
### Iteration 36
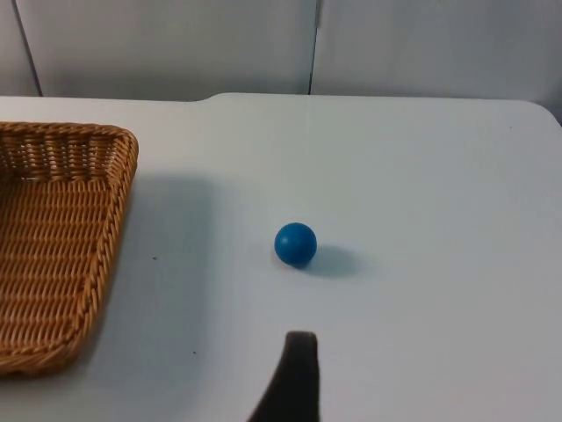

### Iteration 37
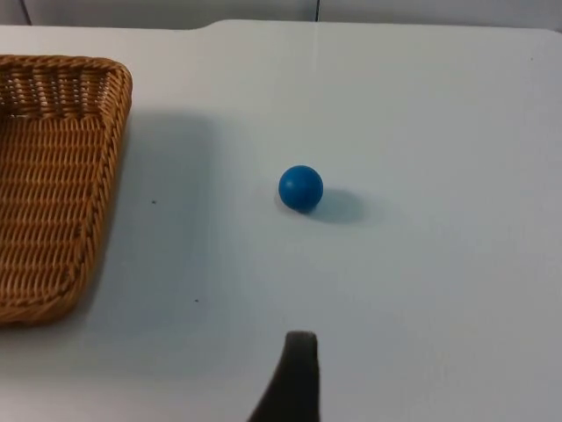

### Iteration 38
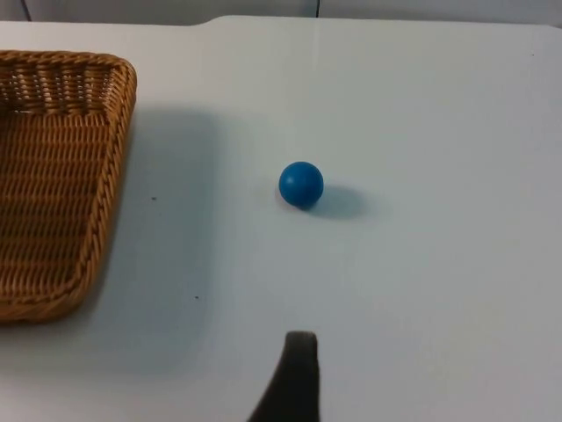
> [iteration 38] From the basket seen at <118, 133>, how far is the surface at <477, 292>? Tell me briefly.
They're about 350 mm apart.
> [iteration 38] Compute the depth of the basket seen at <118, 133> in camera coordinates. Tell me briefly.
I'd estimate 486 mm.
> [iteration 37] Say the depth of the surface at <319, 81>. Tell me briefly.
Around 662 mm.
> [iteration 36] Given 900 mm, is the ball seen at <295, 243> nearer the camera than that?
yes
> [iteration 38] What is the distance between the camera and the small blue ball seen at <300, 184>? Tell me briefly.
Roughly 497 mm.
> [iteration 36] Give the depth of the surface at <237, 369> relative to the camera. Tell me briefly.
It's roughly 461 mm from the lens.
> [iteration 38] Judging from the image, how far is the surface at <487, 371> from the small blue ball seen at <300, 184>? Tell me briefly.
About 223 mm, straight-line.
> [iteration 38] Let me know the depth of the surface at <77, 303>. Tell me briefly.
Its depth is about 450 mm.
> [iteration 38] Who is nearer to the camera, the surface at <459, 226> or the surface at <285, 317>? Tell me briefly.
The surface at <285, 317>, I think.
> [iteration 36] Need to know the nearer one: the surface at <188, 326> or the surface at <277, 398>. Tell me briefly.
The surface at <277, 398> is closer to the camera.
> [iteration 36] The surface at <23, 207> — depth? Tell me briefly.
580 mm or so.
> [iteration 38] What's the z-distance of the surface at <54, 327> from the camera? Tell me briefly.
That's 434 mm.
